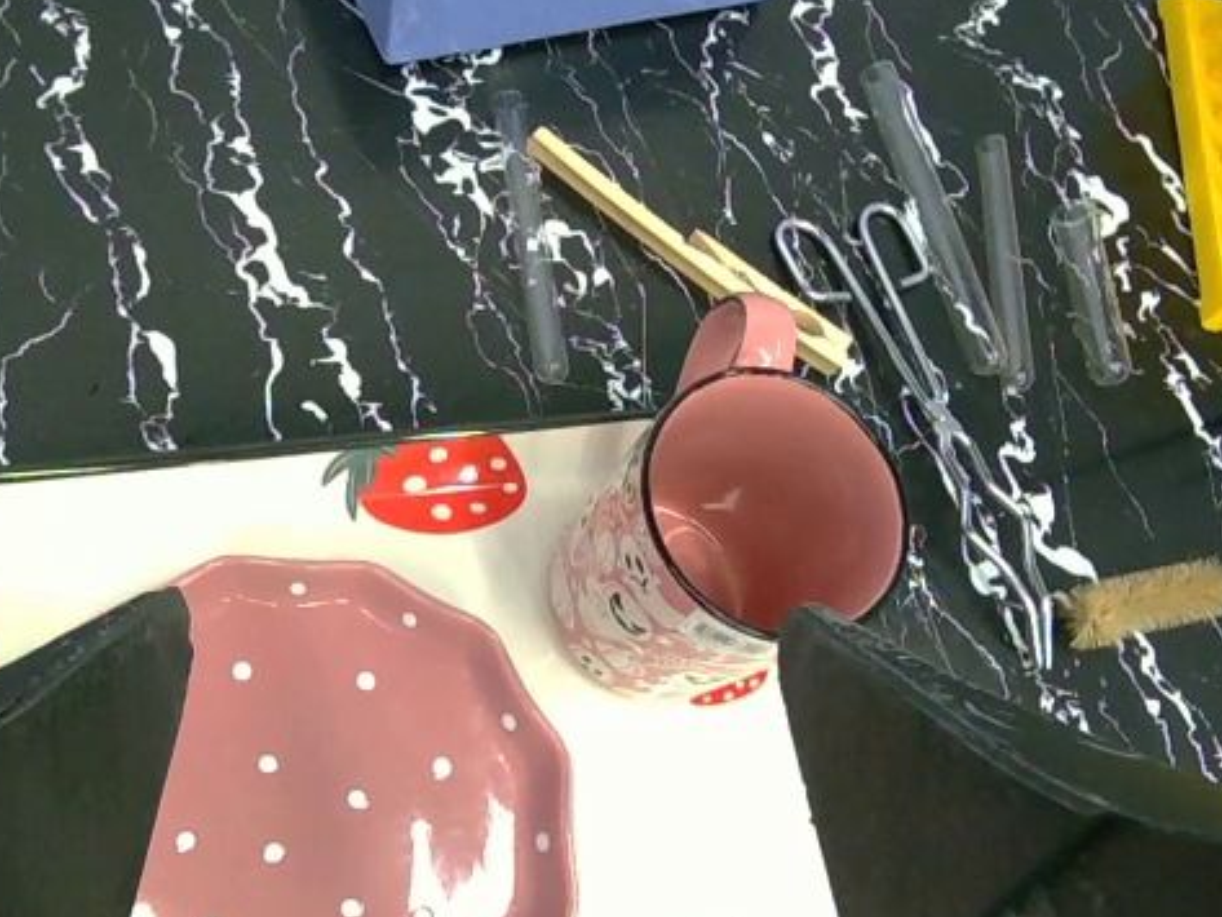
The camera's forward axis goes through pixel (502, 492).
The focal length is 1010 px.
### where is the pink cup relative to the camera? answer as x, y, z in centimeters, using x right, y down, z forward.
(9.3, 0.6, 37.3)

